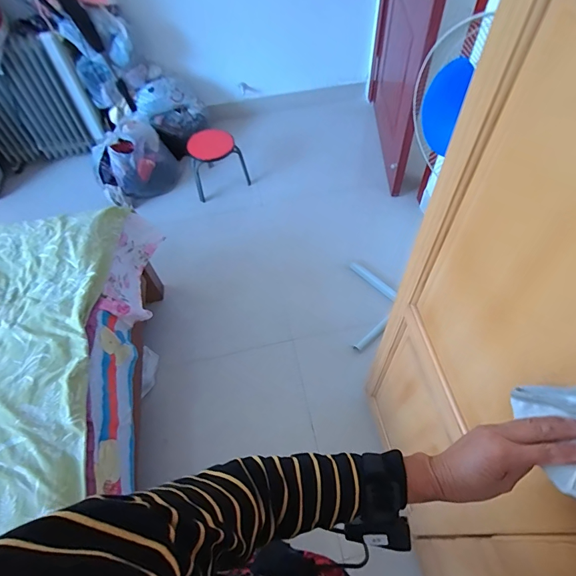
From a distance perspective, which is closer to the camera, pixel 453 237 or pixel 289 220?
pixel 453 237

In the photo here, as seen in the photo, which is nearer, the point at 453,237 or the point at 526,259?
the point at 526,259

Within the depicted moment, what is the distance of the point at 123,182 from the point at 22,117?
618 millimetres

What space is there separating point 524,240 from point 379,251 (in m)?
1.598

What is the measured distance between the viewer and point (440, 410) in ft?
2.559

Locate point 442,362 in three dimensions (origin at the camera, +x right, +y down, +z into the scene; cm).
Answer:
(29.6, 14.2, 71.2)

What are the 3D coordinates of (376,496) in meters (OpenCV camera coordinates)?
(0.091, 0.216, 0.380)

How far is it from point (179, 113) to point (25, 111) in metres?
0.742

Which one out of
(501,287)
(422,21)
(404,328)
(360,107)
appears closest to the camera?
(501,287)

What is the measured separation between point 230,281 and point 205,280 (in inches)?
5.60

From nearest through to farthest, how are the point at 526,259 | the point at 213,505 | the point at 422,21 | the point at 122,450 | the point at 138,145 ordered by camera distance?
the point at 213,505
the point at 526,259
the point at 122,450
the point at 422,21
the point at 138,145

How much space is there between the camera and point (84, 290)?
46.79 inches

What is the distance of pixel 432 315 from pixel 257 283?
1493 millimetres

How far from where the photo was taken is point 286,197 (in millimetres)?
2192

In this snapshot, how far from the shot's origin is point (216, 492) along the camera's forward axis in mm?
323

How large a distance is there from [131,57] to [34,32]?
0.404m

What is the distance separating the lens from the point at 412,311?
81.7cm

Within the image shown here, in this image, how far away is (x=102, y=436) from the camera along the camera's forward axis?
1.055 metres

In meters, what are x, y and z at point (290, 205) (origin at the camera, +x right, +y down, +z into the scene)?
(0.021, -0.452, 2.178)

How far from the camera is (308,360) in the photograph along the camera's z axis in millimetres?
1642

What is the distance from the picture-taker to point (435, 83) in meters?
0.835

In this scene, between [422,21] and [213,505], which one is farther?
[422,21]

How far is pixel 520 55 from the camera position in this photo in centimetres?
39.9
